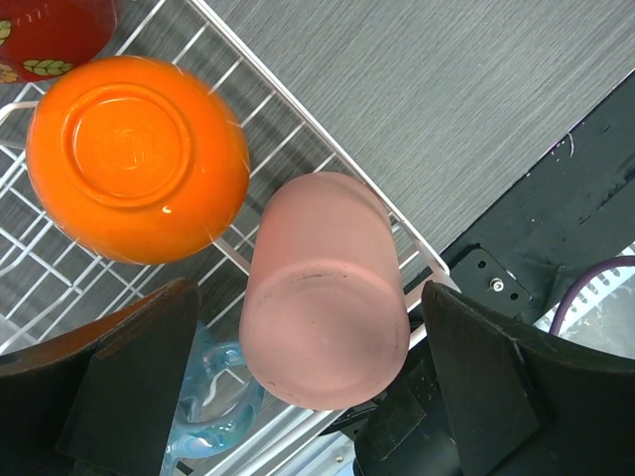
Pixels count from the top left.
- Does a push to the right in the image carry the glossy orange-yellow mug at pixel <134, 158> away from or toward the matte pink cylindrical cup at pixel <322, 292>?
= toward
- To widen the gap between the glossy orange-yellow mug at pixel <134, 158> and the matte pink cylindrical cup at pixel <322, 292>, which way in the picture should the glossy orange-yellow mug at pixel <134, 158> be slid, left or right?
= left
